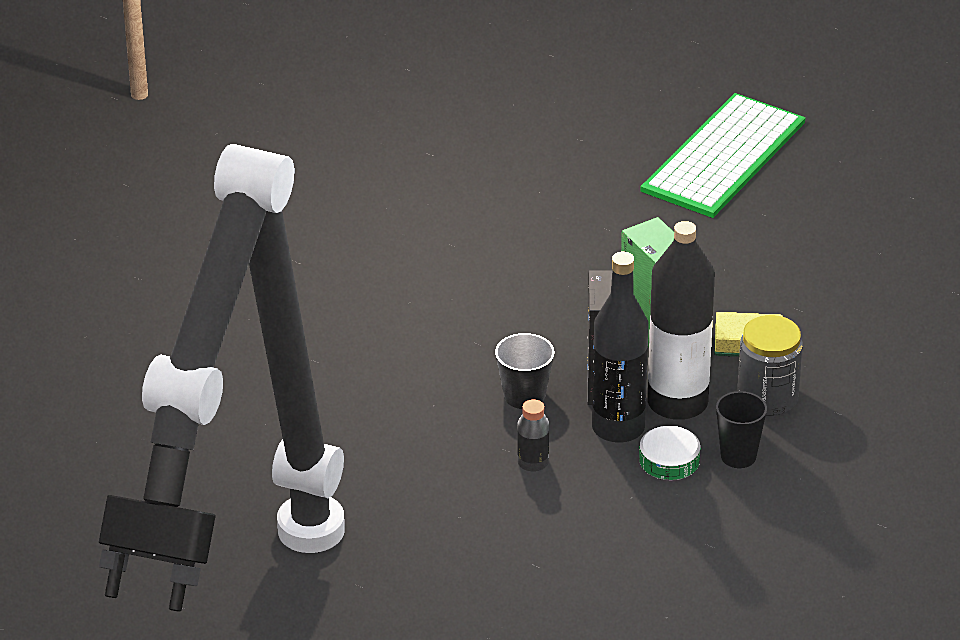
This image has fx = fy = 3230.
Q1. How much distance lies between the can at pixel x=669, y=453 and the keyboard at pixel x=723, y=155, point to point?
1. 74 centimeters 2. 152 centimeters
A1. 1. 74 centimeters

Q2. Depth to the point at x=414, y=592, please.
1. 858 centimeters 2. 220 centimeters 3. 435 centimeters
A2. 3. 435 centimeters

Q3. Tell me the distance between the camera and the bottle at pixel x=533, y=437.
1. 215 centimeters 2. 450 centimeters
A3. 2. 450 centimeters

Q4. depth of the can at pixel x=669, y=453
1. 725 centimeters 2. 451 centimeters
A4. 2. 451 centimeters

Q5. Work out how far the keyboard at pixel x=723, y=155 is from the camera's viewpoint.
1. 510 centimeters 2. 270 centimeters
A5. 1. 510 centimeters

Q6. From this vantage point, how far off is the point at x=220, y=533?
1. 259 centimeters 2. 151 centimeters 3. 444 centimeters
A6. 3. 444 centimeters

